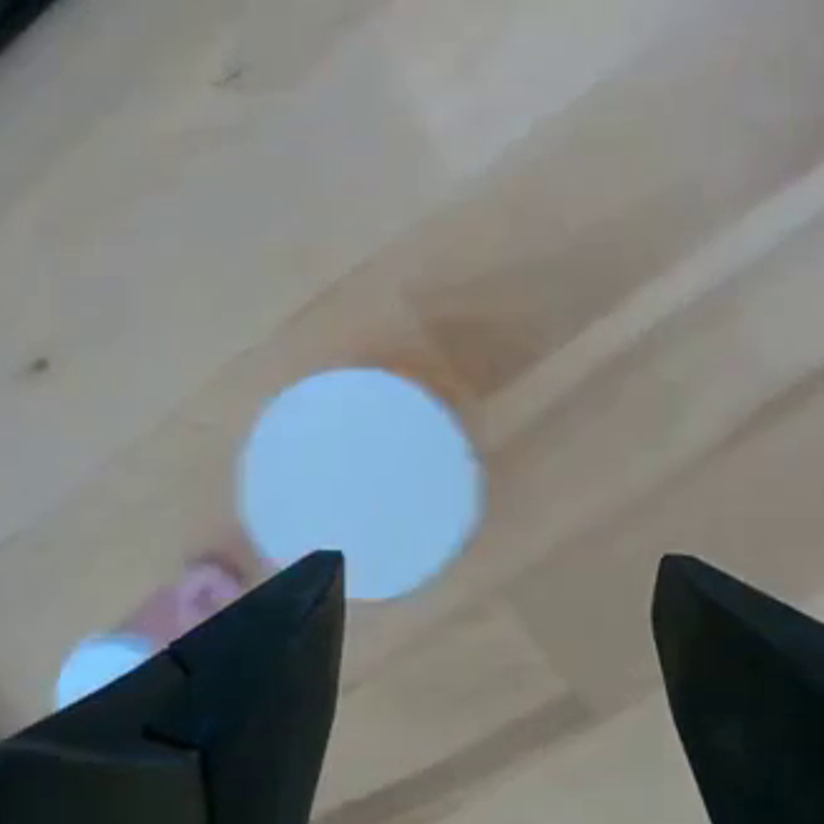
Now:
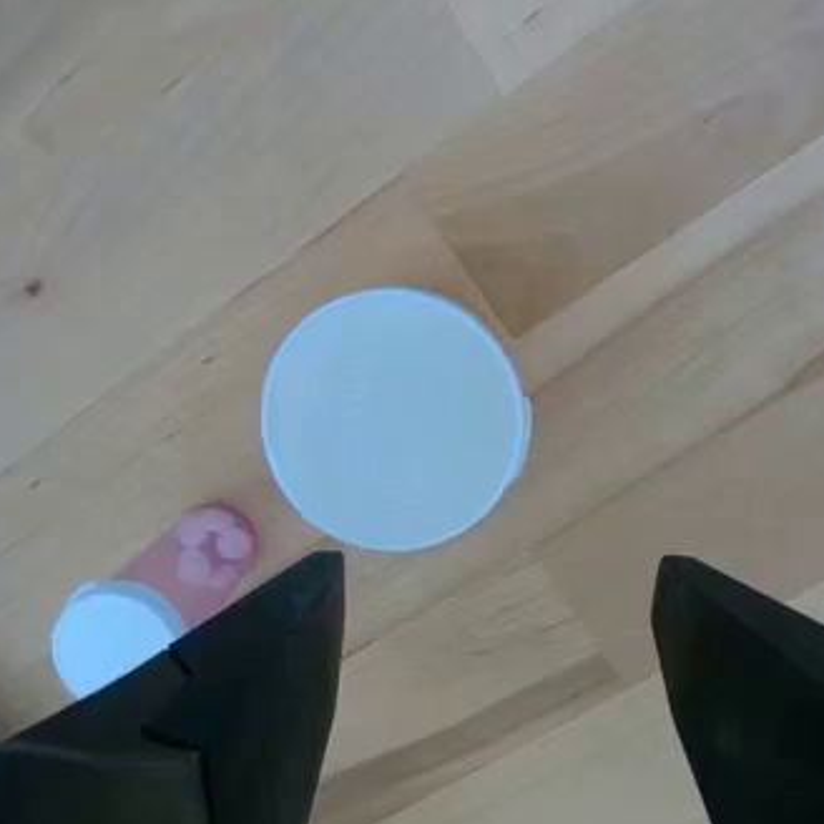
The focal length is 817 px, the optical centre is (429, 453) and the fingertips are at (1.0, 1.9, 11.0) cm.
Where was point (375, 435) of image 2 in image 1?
[342, 499]
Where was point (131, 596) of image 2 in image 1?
[134, 646]
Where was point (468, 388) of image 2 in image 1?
[423, 455]
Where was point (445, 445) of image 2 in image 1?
[404, 507]
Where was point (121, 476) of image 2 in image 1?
[122, 535]
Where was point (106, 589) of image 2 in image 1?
[110, 639]
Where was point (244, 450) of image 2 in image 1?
[231, 512]
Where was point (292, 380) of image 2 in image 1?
[272, 449]
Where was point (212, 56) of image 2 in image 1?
[200, 156]
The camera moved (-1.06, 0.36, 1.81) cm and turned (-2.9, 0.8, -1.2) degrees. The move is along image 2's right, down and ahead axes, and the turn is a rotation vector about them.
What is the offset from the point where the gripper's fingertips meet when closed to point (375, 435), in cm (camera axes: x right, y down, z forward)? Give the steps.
Match in image 1: (342, 499)
Lens distortion: small
Without the rotation = (342, 499) rotated by (2.9, -0.8, 1.2) degrees = (330, 456)
Shift in x = 330 - 375 = -45 px
Pixels from centre = 330 - 429 = -99 px
Depth = (focal length * move right - pixels from centre * move ahead) / shift = (817 * (-1.06) - (-99) * 1.81) / (-45) = (-866.02 - (-179.19)) / (-45) = -686.83 / (-45) = 15.3 cm
Right of the camera = (x - centre x) * depth / focal length = (375 - 429) * 15.3 / 817 = -1.0 cm
Down from the camera = (y - centre y) * depth / focal length = (435 - 453) * 15.3 / 817 = -0.3 cm
From the fingertips = (right, down, depth) - fingertips = (-1.0, -0.3, 15.3) - (1.0, 1.9, 11.0) = (-2.0, -2.2, 4.3) cm
Between the fingers? no
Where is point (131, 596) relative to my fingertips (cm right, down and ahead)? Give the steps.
Match in image 1: (134, 646)
Lens distortion: small, but there's too little parallax to triangulate reliably
Depth by eye ≈ 17.2 cm
Right of the camera = (x - centre x) * depth / focal length = (131 - 429) * 17.2 / 817 = -6.3 cm
Down from the camera = (y - centre y) * depth / focal length = (596 - 453) * 17.2 / 817 = 3.0 cm
From the fingertips = (right, down, depth) - fingertips = (-6.3, 3.0, 17.2) - (1.0, 1.9, 11.0) = (-7.3, 1.1, 6.2) cm
Between the fingers? no
